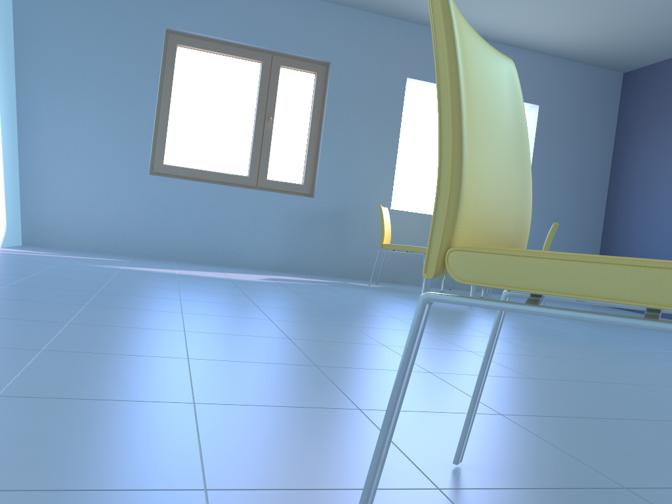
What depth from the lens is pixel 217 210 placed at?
5.15 m

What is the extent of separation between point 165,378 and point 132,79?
4.19m

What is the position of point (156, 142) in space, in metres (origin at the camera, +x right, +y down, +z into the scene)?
(-1.56, -0.95, 5.05)

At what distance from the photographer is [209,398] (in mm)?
1217

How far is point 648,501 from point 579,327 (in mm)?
2874

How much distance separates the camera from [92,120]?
4.83 metres

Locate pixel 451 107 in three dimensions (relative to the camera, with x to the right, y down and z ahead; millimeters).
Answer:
(133, -166, 668)

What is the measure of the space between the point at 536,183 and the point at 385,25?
2.22 m

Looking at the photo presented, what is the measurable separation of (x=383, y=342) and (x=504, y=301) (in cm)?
158

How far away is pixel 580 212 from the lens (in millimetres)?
6193

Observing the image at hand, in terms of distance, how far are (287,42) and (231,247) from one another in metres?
1.90

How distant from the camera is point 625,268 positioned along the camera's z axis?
552mm

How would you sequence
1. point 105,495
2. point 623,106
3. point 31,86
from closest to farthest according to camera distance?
1. point 105,495
2. point 31,86
3. point 623,106

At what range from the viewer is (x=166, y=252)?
5.05 metres

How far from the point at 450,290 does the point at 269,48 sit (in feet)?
9.25

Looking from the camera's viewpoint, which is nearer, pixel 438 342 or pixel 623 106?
pixel 438 342

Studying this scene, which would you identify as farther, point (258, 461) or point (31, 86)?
point (31, 86)

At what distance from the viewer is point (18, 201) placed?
465 cm

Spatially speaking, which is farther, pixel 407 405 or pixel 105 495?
pixel 407 405

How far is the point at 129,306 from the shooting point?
2.28 m

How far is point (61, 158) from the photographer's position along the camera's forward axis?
4.78 metres

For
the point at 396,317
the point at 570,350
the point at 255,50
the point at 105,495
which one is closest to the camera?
the point at 105,495

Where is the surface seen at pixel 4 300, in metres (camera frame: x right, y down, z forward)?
(-1.18, 0.17, 2.07)
